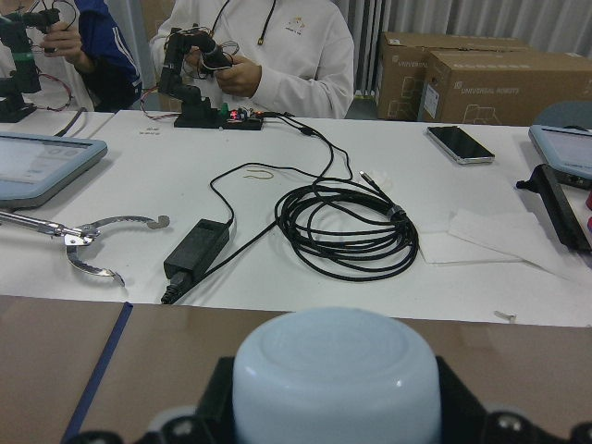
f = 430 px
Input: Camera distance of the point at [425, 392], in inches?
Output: 4.5
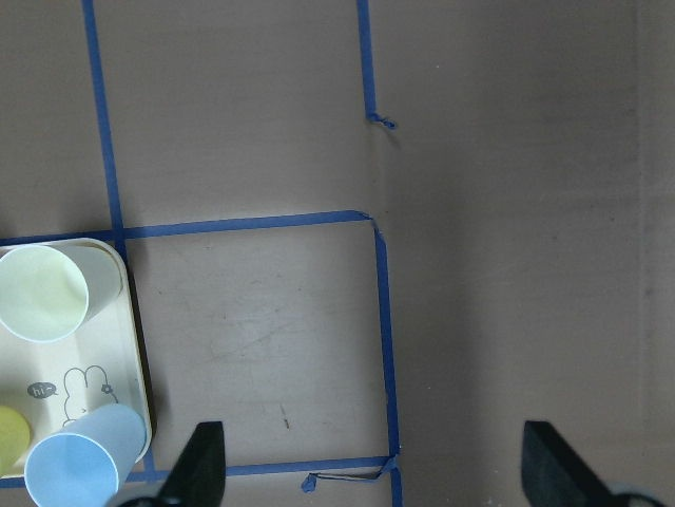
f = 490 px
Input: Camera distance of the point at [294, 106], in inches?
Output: 17.2
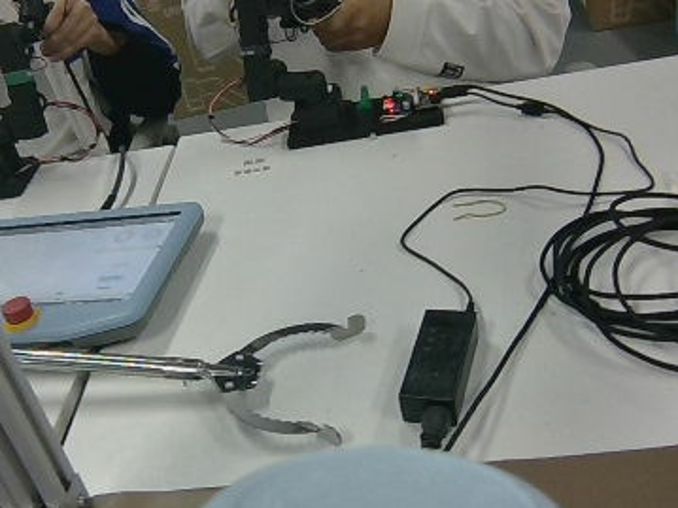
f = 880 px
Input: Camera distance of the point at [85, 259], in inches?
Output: 36.2
